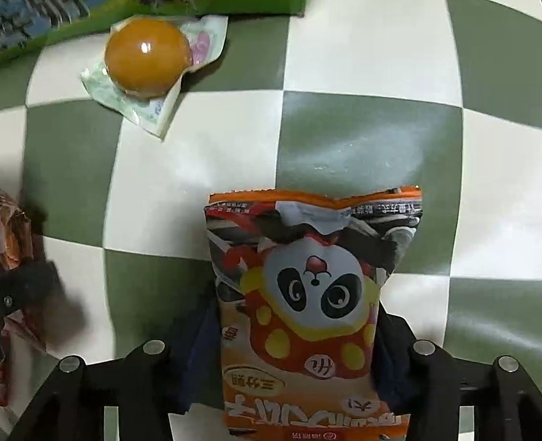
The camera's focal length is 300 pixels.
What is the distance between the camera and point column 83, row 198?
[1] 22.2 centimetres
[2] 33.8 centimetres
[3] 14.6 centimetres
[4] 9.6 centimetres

3

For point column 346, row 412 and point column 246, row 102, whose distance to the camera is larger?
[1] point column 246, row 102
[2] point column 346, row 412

1

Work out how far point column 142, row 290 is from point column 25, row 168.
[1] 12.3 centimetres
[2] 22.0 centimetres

1

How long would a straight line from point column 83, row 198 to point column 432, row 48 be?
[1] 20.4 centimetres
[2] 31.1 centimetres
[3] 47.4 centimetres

1

